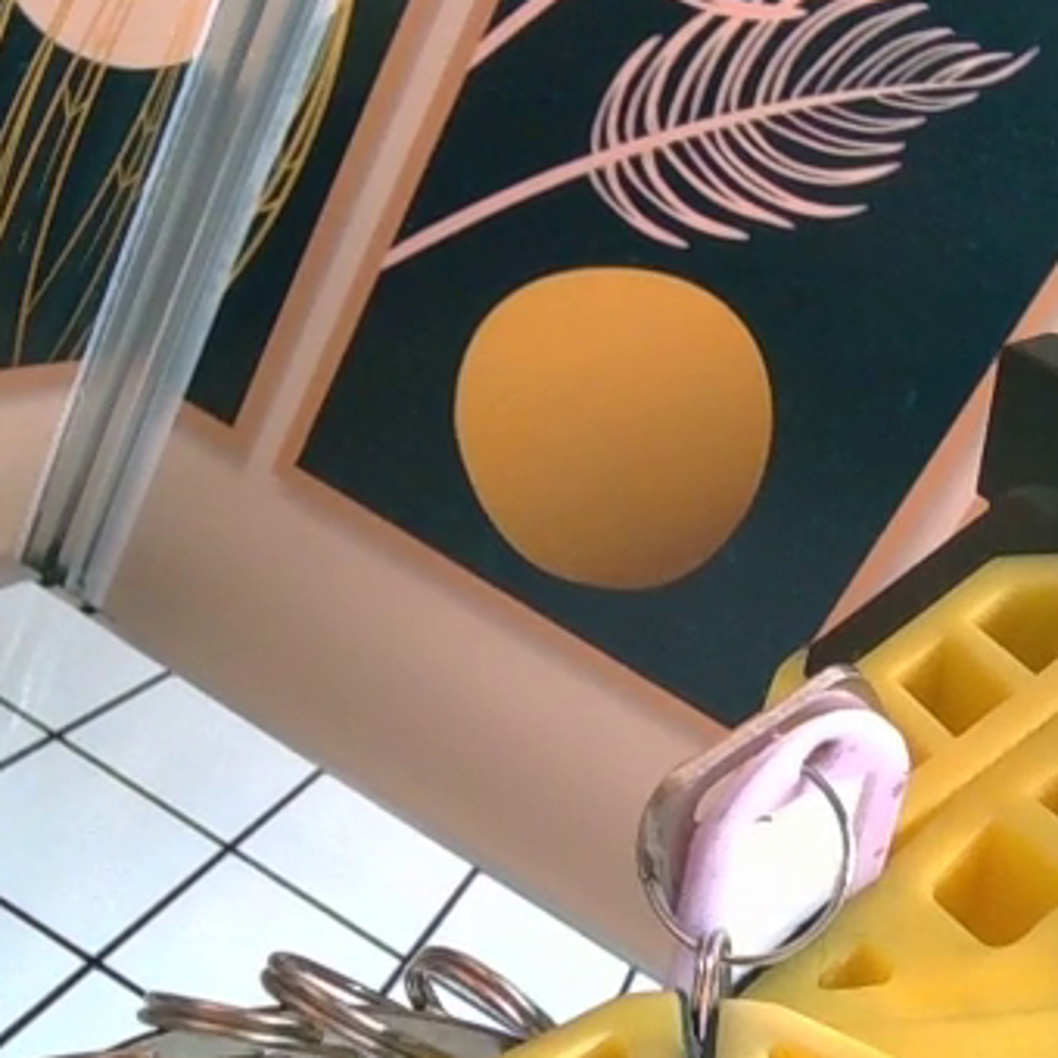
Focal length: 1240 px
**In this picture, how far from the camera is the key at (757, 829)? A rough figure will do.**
10 cm

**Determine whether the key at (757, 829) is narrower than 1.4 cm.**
no

